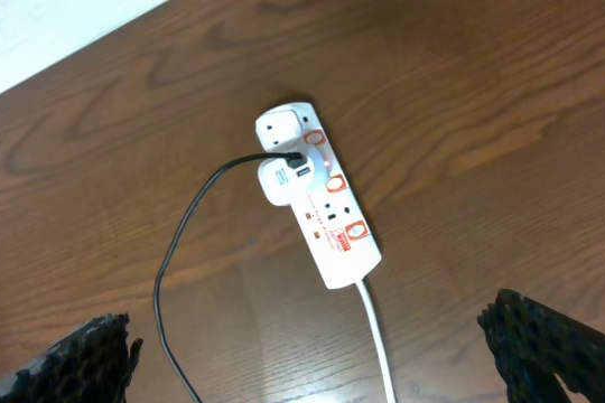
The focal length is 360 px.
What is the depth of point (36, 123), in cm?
49.8
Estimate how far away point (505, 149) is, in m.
0.385
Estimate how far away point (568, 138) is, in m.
0.375
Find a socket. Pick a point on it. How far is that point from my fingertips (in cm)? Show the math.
Where the fingertips would meet: at (292, 332), depth ≈ 9.5 cm
Socket: at (320, 199), depth ≈ 39.0 cm
Forward = object depth − fingertip depth = 39.0 − 9.5 = 29.5 cm
Right of the fingertips ≈ 2.9 cm
Down from the fingertips ≈ -3.5 cm
Total distance = √(forward² + right² + down²) = √(29.5² + 2.9² + (-3.5)²) = 29.8 cm
